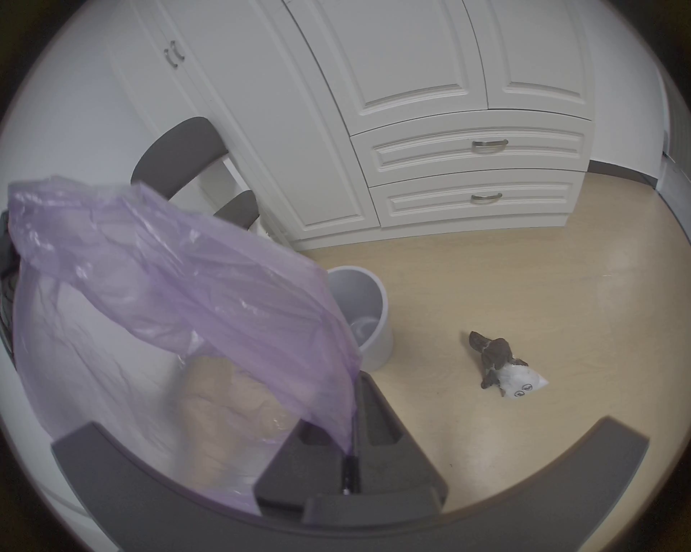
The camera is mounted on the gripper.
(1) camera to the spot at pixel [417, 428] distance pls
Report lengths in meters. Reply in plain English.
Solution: The camera sees the spot at pixel [417, 428] at a depth of 0.364 m.
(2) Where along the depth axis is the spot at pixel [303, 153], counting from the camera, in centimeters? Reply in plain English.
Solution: The camera sees the spot at pixel [303, 153] at a depth of 54.4 cm.
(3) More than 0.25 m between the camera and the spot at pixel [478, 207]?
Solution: Yes
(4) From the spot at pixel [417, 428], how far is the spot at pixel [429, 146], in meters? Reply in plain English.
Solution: The spot at pixel [417, 428] and the spot at pixel [429, 146] are 0.757 m apart.
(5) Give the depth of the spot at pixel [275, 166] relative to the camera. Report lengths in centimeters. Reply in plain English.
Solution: In camera coordinates, the spot at pixel [275, 166] has a depth of 59.7 cm.
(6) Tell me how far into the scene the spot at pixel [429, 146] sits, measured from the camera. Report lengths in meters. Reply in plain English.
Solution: The estimated depth of the spot at pixel [429, 146] from the camera is 0.443 m.
